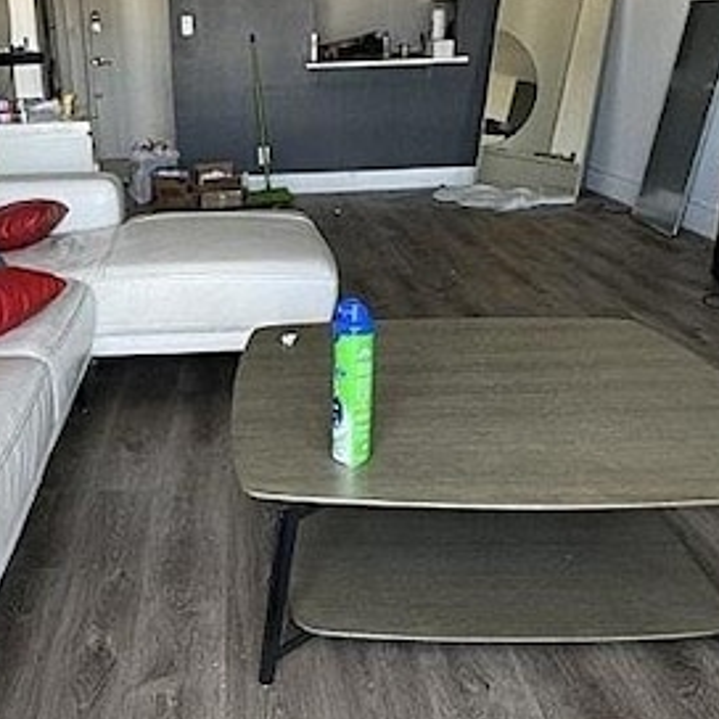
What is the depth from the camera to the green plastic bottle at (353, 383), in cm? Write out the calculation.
Edge pixels: (354, 296), (351, 471)
Physical size across the line of sight ≈ 28.3 cm
Size in the image = sqrt((354 - 351)^2 + (471 - 296)^2) = 175 px
Focal length ≈ 1000 px
Distance from the camera = focal length * physical size / size in the image = 1000 * 28.3 / 175 = 161.7 cm
